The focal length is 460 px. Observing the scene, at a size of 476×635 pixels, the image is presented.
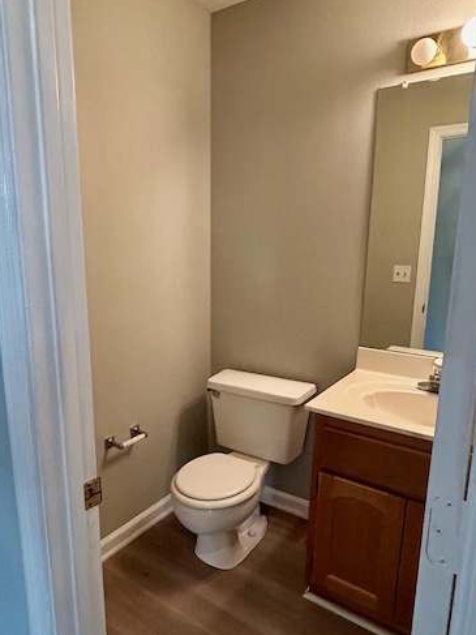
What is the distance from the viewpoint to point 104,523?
2.01m

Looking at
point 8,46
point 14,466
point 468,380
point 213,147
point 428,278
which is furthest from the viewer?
point 213,147

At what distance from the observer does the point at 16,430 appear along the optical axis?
2.50ft

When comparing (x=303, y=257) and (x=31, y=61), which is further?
(x=303, y=257)

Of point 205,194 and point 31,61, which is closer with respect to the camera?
point 31,61

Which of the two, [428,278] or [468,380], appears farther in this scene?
[428,278]

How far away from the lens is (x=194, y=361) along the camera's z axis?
2453 millimetres

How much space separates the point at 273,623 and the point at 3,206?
1.73m

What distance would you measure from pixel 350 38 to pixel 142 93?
0.88 metres

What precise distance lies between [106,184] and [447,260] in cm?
139

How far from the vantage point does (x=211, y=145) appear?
7.73ft

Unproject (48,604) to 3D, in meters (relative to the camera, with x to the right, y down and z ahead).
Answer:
(-0.35, 0.53, 0.80)

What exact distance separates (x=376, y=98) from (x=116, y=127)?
3.50ft

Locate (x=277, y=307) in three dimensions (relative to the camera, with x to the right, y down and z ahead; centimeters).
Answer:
(18, -5, 228)

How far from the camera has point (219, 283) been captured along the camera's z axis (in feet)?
8.03

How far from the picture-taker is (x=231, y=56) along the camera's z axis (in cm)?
223

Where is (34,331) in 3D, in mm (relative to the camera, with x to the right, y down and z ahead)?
(-331, 24, 711)

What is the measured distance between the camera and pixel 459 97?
1779 mm

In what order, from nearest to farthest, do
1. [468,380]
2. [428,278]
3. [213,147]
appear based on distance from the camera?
[468,380]
[428,278]
[213,147]

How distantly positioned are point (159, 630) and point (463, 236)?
69.3 inches

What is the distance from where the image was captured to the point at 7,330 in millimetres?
731

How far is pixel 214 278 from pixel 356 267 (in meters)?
0.76

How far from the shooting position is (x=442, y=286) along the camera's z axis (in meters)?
1.87
